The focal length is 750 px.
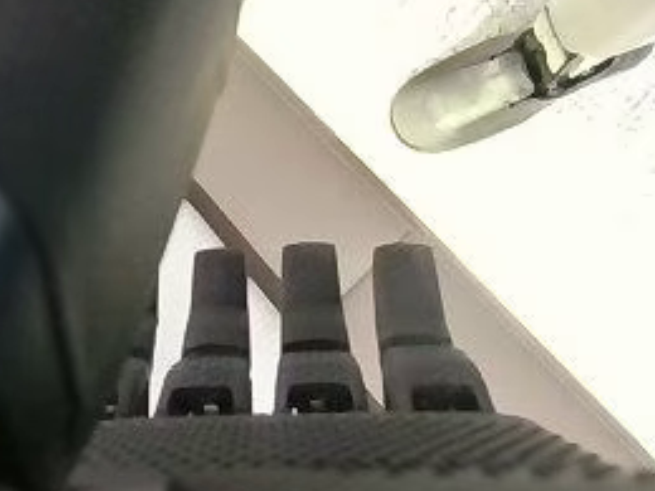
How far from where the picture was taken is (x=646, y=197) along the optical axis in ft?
2.074

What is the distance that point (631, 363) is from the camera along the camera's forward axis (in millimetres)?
651

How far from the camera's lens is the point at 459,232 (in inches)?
25.53

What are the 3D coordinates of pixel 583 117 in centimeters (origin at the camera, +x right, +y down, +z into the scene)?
(19.2, -10.0, 62.8)

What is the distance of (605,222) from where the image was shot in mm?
637

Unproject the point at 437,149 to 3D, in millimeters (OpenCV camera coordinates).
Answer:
(83, -76, 618)

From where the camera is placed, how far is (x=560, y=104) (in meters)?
0.628

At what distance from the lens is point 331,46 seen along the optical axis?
0.648 metres

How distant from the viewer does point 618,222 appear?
637 mm

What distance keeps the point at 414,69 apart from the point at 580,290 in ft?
0.721

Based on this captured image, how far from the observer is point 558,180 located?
0.636 metres

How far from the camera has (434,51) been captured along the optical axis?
63.9cm

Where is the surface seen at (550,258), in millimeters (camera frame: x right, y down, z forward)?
(172, 9, 644)
